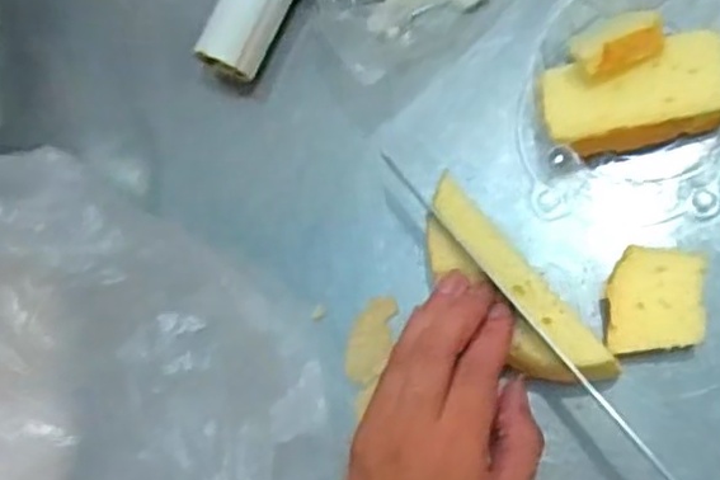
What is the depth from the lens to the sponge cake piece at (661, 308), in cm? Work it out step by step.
Edges: (655, 248), (655, 352)
Physical span parallel to the image plane ~ 5.1 cm
Span in pixels = 352 - 248 = 104 px
Focal length ~ 850 px
Depth = focal length * physical span / span in pixels = 850 * 5.1 / 104 = 41.7 cm
